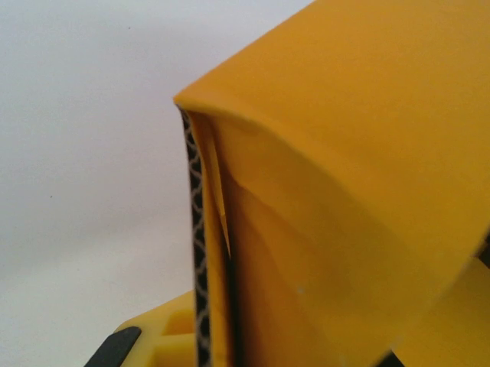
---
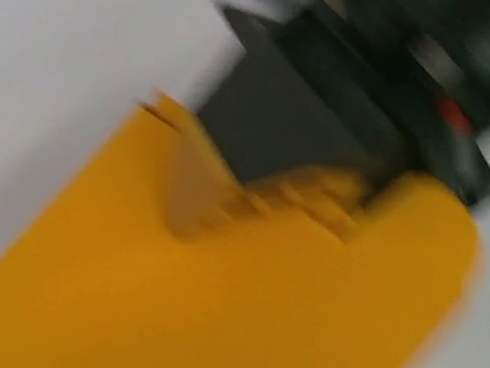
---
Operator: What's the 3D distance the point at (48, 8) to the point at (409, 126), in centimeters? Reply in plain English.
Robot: Just about 43.5 centimetres.
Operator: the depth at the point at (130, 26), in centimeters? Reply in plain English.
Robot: It's about 52.9 centimetres away.
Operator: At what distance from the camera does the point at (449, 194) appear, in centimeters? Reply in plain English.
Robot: Roughly 18.7 centimetres.
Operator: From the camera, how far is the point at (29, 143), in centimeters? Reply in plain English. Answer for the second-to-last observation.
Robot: Depth: 23.1 centimetres.
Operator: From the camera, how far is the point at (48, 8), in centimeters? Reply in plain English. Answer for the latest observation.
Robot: 52.1 centimetres or so.
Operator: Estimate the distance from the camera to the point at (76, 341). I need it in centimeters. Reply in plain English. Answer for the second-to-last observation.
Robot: 19.3 centimetres from the camera.
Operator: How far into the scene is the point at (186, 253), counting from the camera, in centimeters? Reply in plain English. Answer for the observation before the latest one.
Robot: About 24.1 centimetres from the camera.
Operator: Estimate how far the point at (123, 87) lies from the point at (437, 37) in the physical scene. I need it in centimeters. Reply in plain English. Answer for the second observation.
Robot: Around 32.7 centimetres, point to point.
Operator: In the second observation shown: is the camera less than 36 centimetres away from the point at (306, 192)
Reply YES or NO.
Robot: YES
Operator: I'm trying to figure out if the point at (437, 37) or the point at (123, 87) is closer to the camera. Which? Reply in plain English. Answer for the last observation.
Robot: the point at (437, 37)
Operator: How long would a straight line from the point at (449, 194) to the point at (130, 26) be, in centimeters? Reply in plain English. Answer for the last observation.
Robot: My estimate is 40.7 centimetres.
